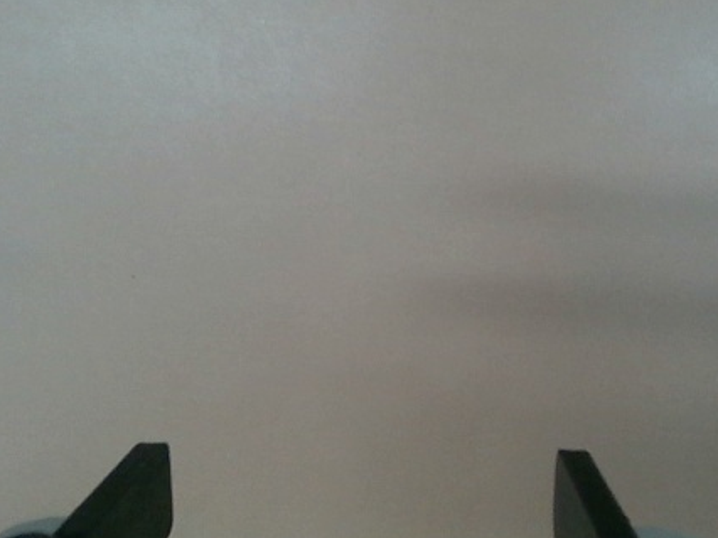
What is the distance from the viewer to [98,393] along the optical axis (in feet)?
2.101

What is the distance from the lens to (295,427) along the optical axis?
2.090ft

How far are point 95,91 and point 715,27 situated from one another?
21.41 inches

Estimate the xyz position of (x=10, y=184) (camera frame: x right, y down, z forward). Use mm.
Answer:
(-311, -76, 601)

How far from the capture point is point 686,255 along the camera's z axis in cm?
58.0

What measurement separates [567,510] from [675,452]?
0.561m

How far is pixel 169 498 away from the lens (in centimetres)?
16.1

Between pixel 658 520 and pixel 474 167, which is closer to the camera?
pixel 474 167

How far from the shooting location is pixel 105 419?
64.6 centimetres

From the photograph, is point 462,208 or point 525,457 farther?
point 525,457

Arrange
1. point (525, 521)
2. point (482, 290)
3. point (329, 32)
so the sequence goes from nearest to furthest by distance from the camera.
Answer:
point (329, 32) < point (482, 290) < point (525, 521)

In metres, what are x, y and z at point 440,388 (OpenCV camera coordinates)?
(0.078, 0.113, 0.620)

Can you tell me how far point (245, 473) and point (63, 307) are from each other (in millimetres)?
231

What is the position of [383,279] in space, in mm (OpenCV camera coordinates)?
(23, 9, 600)

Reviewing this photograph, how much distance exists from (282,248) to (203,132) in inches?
4.88

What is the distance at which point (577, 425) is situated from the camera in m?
0.620

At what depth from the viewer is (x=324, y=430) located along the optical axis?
0.636 meters

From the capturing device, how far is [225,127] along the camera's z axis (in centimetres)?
57.9

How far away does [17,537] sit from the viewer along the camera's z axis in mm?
115

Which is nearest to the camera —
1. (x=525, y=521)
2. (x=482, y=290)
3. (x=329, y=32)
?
(x=329, y=32)

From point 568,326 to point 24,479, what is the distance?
0.545m

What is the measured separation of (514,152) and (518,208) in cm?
5.0
